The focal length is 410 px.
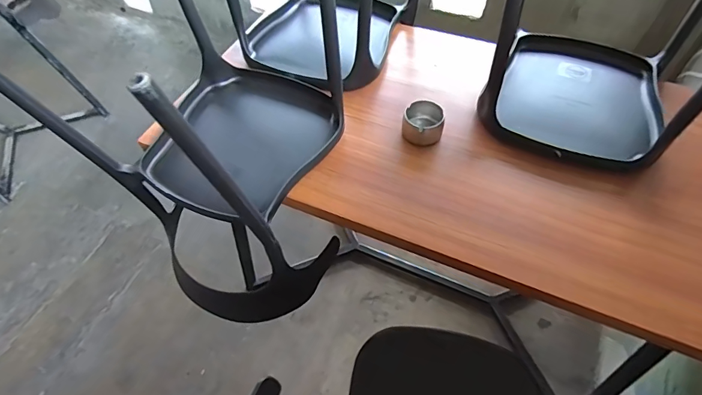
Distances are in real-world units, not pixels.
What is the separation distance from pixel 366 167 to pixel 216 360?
91.4cm

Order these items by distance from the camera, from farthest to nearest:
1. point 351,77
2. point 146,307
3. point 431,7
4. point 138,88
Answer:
point 431,7, point 146,307, point 351,77, point 138,88

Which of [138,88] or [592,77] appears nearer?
[138,88]

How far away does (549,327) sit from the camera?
1381 mm

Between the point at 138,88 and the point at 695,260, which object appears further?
the point at 695,260

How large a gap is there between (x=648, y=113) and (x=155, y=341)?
1526 mm

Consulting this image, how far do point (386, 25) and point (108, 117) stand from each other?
1.666m

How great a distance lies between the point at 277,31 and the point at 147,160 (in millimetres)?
516

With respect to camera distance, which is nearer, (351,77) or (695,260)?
(695,260)

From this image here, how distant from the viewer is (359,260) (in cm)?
155.3

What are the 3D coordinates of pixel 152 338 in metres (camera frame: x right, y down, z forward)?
(-0.674, 0.478, 1.403)

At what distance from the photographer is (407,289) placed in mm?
1490

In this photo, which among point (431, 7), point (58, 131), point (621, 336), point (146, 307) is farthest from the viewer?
point (431, 7)

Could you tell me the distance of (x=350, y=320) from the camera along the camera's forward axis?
1.395 m

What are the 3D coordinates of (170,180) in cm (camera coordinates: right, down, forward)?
(-38.2, -3.5, 87.4)

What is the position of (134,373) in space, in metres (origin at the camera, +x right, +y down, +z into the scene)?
(-0.702, 0.568, 1.340)

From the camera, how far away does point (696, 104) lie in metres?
0.662

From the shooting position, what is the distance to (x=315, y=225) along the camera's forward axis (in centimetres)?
155.4

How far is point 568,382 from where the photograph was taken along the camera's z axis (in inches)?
50.48

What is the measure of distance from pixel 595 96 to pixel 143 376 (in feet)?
4.902

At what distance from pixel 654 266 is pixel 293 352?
1025mm

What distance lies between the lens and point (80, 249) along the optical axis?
160.7 centimetres

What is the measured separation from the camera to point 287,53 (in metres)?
1.170
